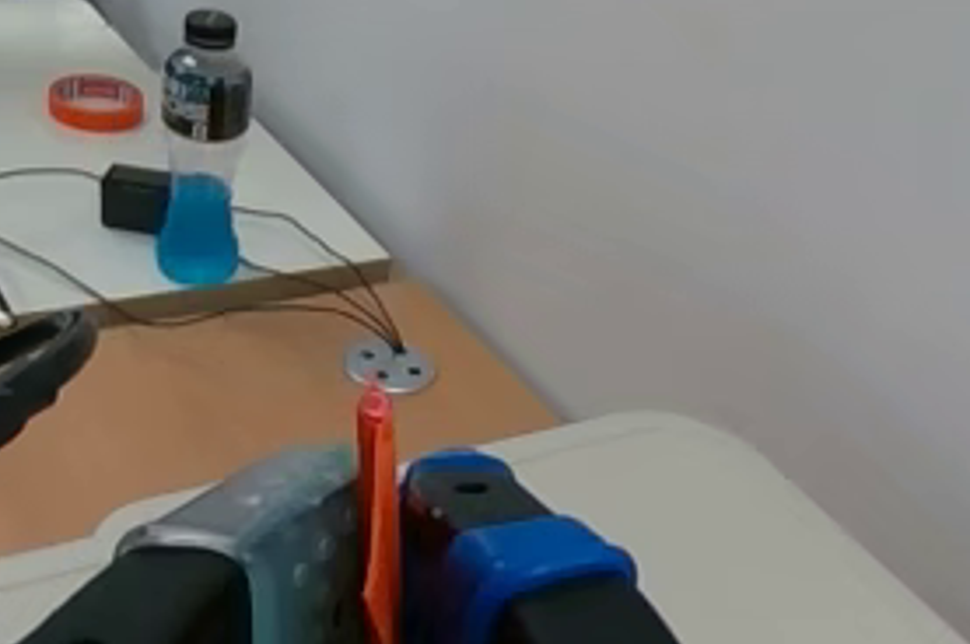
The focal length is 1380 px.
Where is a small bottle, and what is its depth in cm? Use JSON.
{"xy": [204, 78], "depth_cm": 103.7}
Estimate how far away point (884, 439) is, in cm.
83.4
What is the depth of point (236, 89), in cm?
105.2
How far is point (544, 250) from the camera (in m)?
1.069
